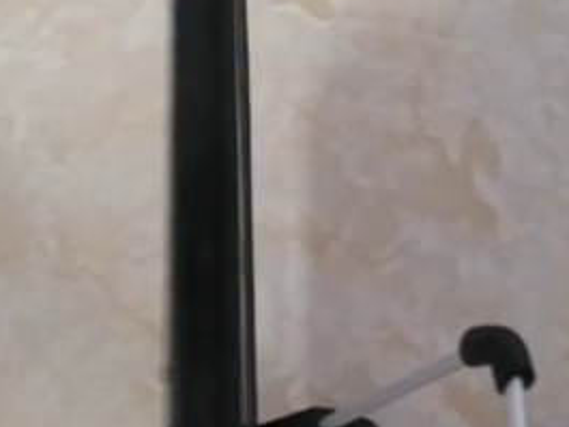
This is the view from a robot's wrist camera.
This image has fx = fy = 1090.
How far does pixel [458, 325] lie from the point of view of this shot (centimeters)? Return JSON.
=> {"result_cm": 40.2}
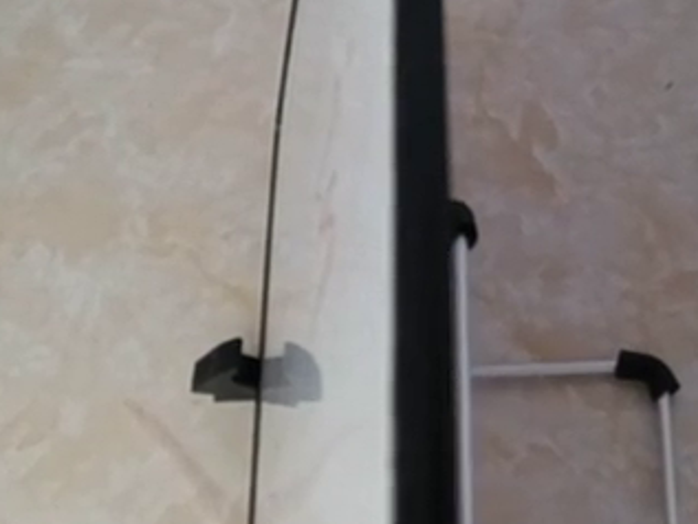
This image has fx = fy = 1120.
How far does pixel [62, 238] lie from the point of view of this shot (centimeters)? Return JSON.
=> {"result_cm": 50.2}
